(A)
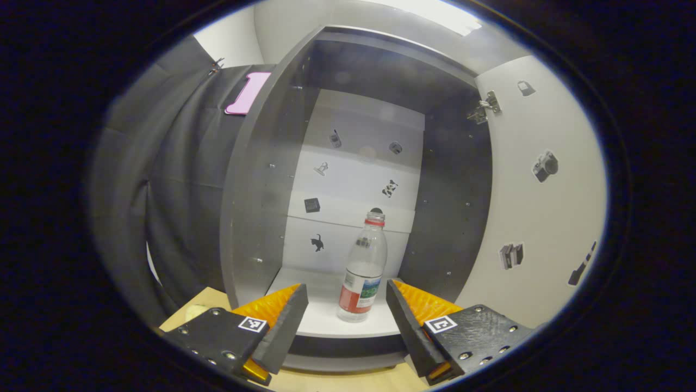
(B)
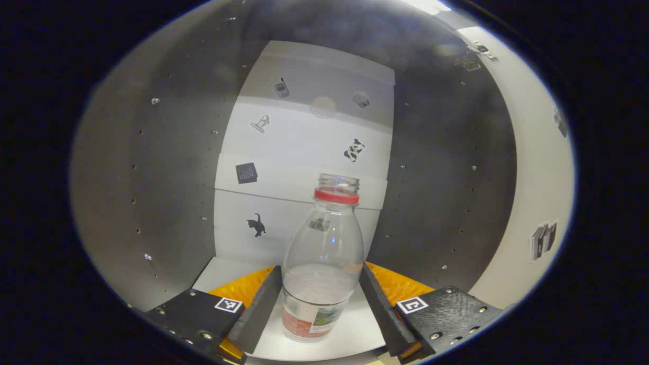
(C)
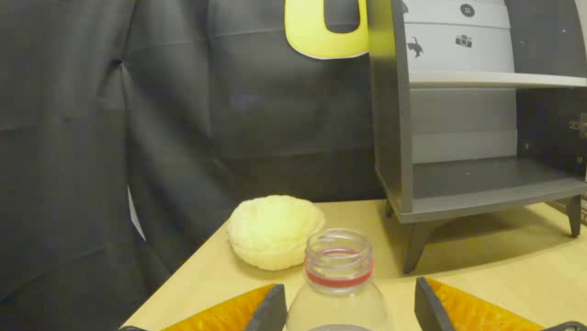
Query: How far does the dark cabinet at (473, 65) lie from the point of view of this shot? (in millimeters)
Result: 575
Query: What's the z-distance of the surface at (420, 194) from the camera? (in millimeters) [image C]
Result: 439
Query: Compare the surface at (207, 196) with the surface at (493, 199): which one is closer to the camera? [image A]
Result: surface at (493, 199)
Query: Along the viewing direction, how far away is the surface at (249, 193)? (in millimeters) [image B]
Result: 304
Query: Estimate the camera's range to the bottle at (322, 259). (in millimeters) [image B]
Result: 100
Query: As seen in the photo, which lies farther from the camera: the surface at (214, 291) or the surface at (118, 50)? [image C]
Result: surface at (118, 50)
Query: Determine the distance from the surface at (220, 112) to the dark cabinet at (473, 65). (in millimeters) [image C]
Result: 700
